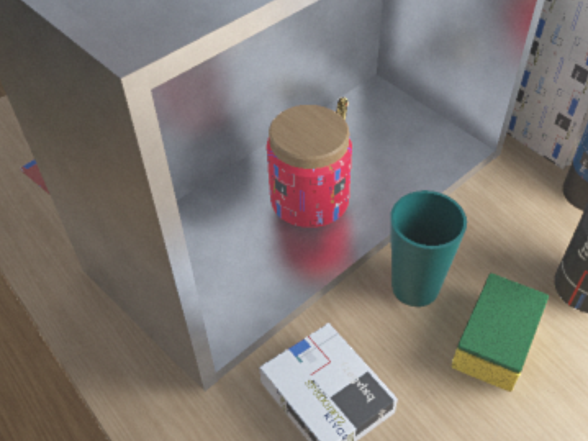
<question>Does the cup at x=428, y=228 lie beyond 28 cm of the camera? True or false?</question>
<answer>true</answer>
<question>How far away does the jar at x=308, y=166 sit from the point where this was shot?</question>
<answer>around 64.3 cm</answer>
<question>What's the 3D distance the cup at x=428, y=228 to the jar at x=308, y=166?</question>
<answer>around 12.2 cm</answer>
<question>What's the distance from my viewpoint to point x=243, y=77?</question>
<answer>around 70.4 cm</answer>
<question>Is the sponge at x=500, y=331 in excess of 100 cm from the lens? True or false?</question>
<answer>false</answer>
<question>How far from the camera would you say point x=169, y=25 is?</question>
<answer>around 39.3 cm</answer>
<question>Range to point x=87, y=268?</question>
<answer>around 67.5 cm</answer>
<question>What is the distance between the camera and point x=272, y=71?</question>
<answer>around 72.8 cm</answer>
